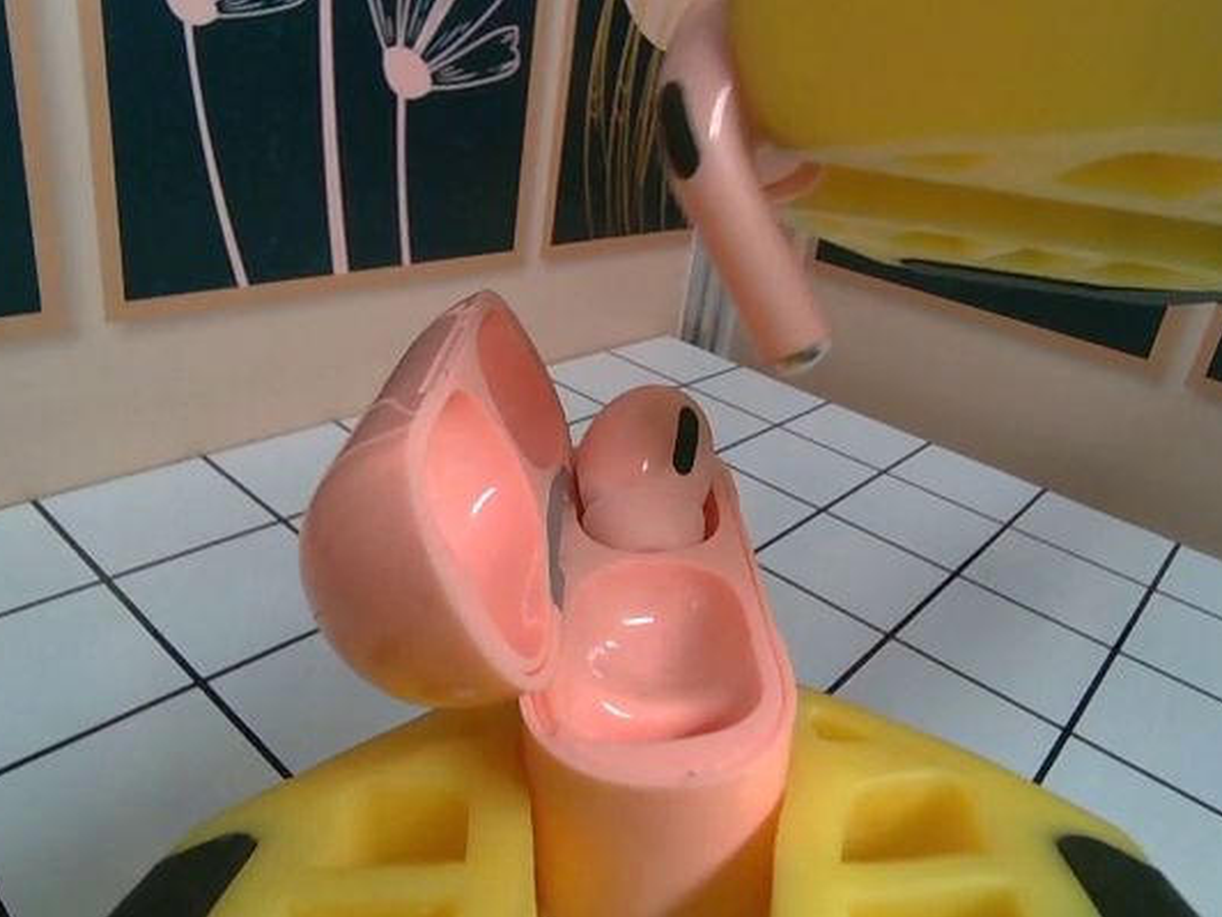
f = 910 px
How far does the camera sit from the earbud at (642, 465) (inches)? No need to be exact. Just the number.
4

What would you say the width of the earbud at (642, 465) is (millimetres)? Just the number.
14

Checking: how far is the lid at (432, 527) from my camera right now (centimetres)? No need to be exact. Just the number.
6

